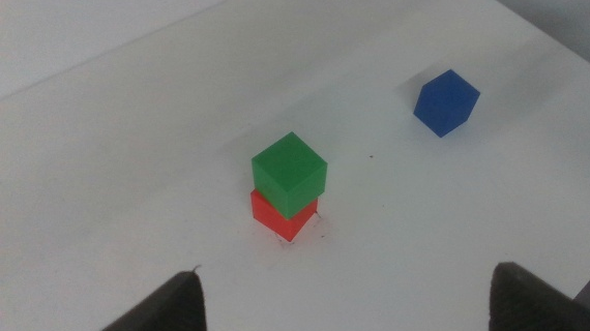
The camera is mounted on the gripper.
**Question:** how much to nudge the hand left or right for the red cube located at x=267, y=216
In cm, please. A rough figure will do.
**Answer:** 7 centimetres left, more or less.

